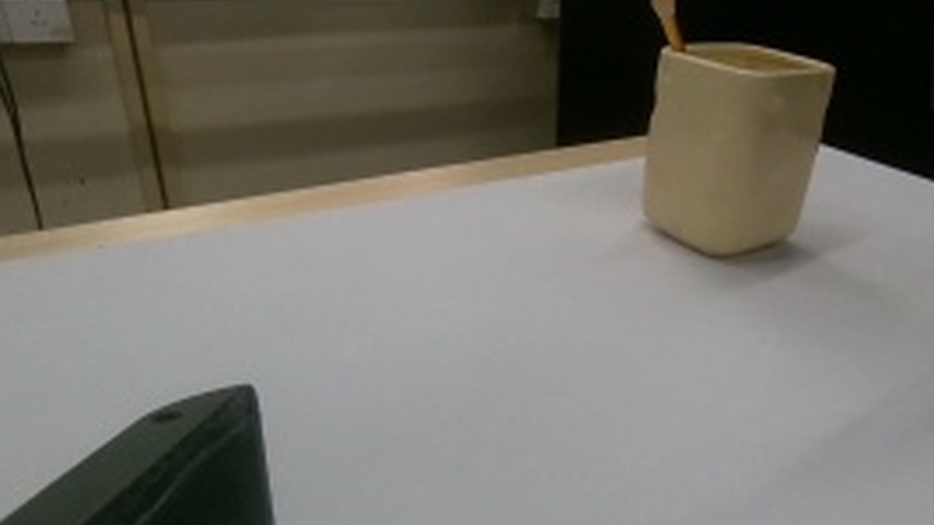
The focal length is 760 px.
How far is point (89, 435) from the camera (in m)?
0.279
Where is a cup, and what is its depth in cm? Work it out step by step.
Position in the image: (732, 148)
Endpoints: (651, 133), (808, 166)
Apparent span = √((808 - 651)² + (166 - 133)²) = 160 px
Real span ≈ 9.6 cm
Distance from the camera = focal length · real span / apparent span = 760 · 9.6 / 160 = 45.6 cm
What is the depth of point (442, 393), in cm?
32.1
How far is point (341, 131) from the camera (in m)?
1.627
